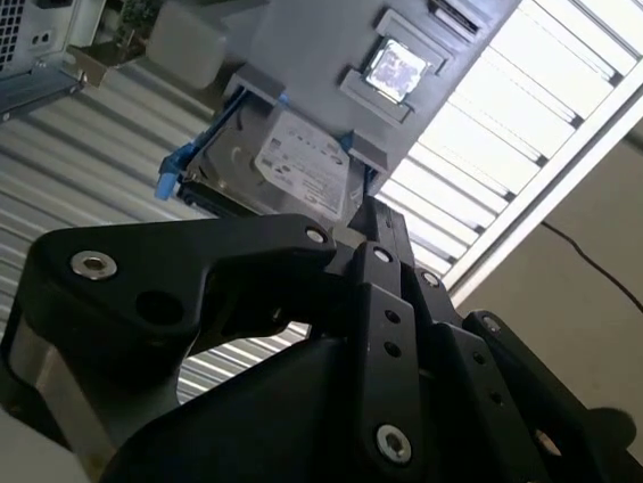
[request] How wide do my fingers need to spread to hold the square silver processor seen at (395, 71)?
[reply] Approximately 3.5 cm
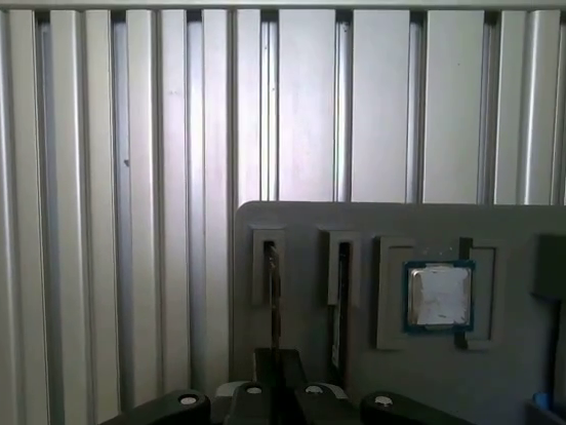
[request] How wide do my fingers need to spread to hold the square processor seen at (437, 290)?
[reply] Approximately 3.4 cm
